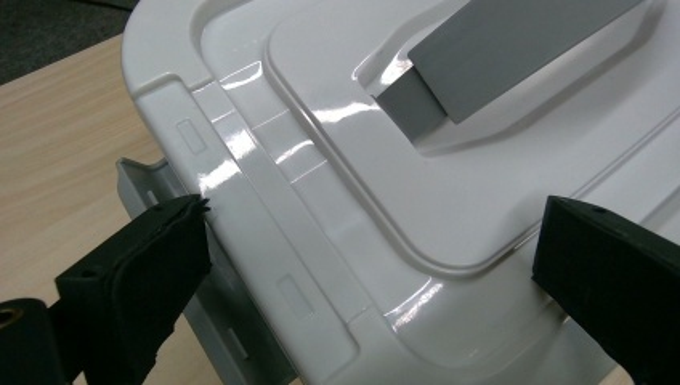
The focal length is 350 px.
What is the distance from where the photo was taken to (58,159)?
23.1cm

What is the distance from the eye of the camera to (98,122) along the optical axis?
0.243 m

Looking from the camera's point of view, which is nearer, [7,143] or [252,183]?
[252,183]

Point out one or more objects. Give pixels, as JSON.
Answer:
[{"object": "grey side latch", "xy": [172, 241]}, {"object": "flat grey carry handle", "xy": [505, 55]}]

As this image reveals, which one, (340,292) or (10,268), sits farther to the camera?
(10,268)

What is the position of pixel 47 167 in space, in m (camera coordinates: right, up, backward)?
(-0.193, 0.017, -0.228)

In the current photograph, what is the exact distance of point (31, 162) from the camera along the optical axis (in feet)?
0.749

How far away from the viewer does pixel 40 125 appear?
23.9 centimetres

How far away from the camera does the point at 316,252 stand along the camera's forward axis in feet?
0.295

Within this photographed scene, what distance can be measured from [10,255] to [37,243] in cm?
1.5

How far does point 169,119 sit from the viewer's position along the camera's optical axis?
0.098m

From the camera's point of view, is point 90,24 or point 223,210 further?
point 90,24

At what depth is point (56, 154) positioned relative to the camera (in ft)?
0.760

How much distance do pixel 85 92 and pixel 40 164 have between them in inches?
2.38

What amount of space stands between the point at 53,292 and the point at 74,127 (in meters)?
0.112

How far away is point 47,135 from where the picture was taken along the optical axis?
236mm

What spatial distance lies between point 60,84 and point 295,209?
26.3 cm

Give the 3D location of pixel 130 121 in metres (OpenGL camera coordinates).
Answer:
(-0.149, 0.051, -0.245)
